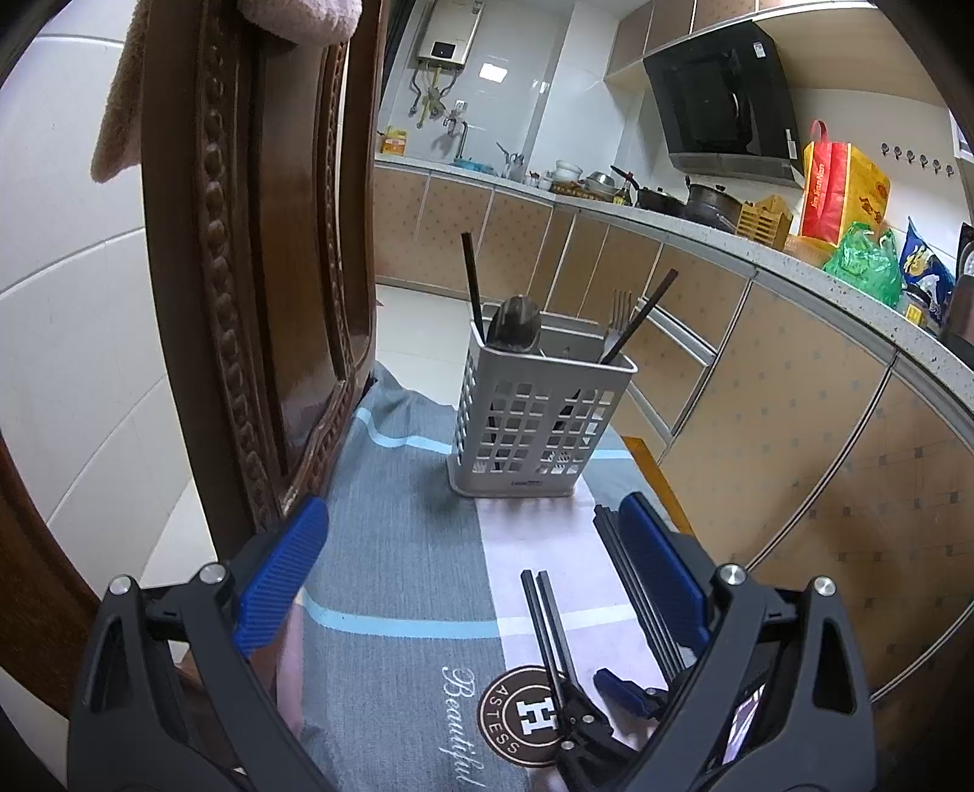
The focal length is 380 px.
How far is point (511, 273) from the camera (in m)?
2.20
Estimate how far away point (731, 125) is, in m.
0.96
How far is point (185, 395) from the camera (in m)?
0.11
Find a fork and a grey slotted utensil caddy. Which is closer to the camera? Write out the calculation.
Fork: at (613, 336), depth ≈ 34.6 cm
Grey slotted utensil caddy: at (532, 416), depth ≈ 31.2 cm
Depths: 31.2 < 34.6
Closer to the camera: grey slotted utensil caddy
